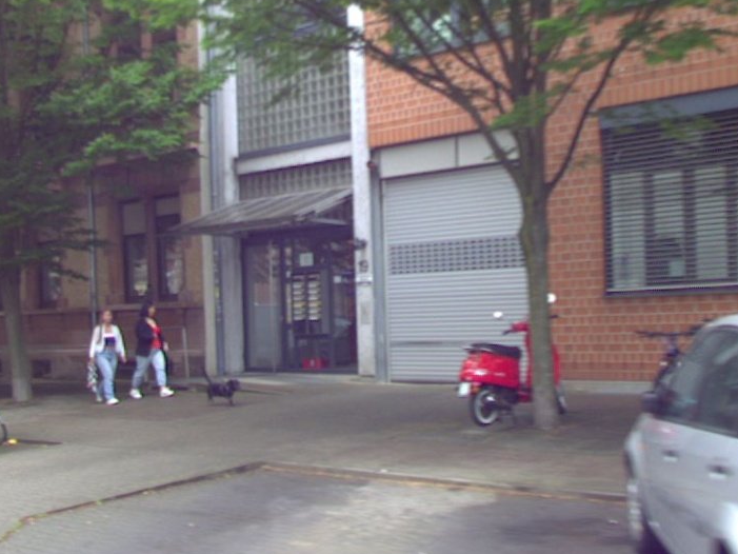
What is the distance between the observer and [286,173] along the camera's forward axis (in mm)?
18751

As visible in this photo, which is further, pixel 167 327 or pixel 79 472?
pixel 167 327

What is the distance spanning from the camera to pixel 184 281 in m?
20.0

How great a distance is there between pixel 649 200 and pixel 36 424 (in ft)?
32.6

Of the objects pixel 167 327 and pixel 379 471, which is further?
pixel 167 327

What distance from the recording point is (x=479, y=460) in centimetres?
1003

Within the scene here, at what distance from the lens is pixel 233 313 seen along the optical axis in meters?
19.4

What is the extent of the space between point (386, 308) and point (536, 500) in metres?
8.96

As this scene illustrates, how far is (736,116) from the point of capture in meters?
13.5

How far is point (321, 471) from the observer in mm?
9828

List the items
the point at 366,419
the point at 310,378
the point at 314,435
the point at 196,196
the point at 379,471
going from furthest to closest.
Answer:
the point at 196,196 → the point at 310,378 → the point at 366,419 → the point at 314,435 → the point at 379,471

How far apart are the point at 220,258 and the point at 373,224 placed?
361 centimetres

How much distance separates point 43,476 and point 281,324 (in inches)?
337

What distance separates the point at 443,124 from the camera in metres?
16.2

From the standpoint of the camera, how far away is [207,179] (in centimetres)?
1964

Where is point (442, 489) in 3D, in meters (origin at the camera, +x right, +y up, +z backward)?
(0.63, -1.77, -8.94)

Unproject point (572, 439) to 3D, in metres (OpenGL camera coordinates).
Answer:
(2.04, -1.60, -10.58)

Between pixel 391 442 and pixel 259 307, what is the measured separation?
915 cm

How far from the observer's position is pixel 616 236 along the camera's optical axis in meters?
14.8

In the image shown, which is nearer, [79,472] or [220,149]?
[79,472]

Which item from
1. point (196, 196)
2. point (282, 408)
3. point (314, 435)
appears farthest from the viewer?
point (196, 196)

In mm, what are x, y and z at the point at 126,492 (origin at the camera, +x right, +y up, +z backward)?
(-2167, -1870, -9210)

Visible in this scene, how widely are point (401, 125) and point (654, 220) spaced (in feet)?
14.7
